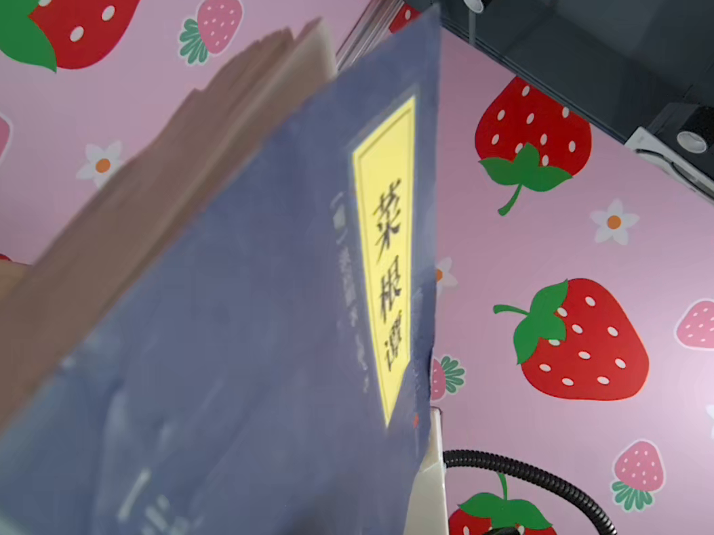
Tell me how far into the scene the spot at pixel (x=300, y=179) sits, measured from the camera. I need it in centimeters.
6.9

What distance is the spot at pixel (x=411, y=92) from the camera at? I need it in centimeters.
10.0

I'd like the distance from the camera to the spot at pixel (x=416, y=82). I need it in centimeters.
10.1

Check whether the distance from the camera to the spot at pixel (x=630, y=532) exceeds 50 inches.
no

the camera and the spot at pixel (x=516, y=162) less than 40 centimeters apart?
no

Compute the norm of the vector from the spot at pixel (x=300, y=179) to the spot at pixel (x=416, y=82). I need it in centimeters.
4.5

